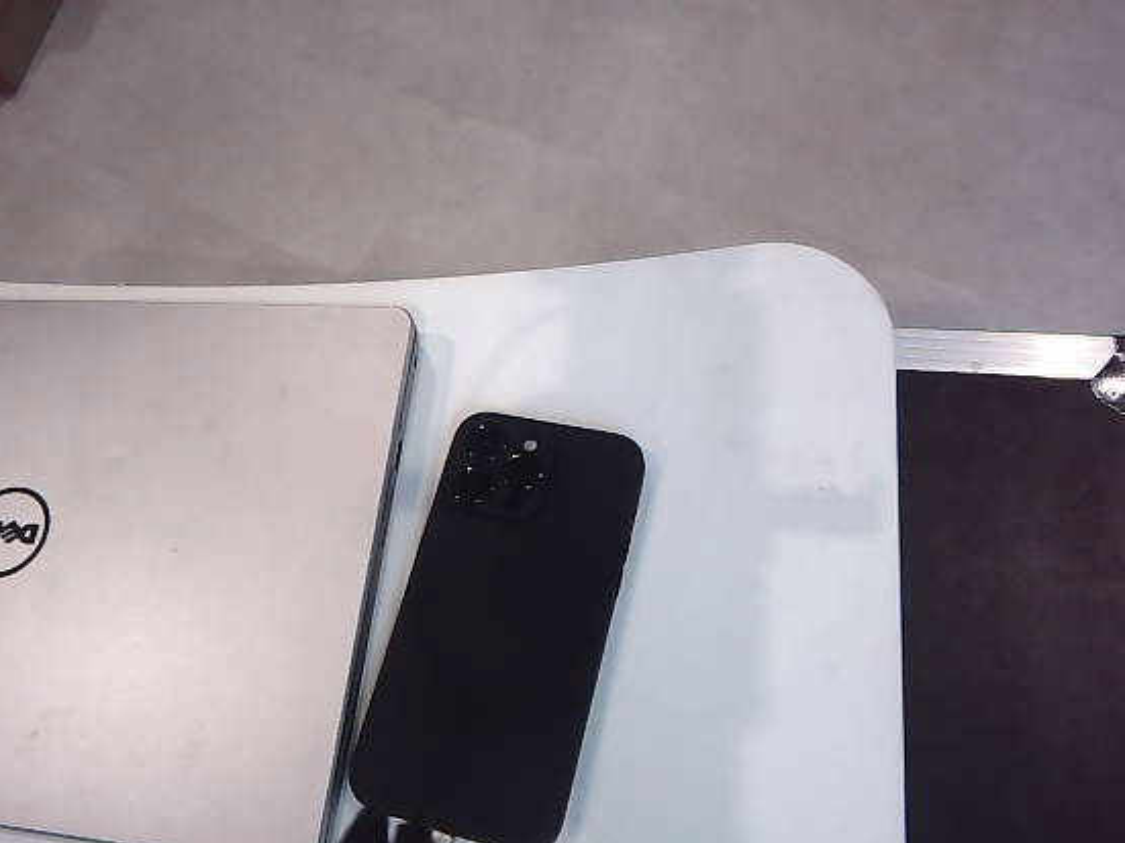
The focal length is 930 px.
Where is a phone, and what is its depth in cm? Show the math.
Pixel: (503, 623)
Edges: (400, 604), (602, 652)
Size in the image = √((602 − 400)² + (652 − 604)²) = 208 px
Real size ≈ 8.0 cm
Distance = focal length × real size ÷ size in the image = 930 × 8.0 ÷ 208 = 35.8 cm
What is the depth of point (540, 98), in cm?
135.9
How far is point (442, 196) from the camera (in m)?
1.324
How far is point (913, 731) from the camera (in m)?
0.477
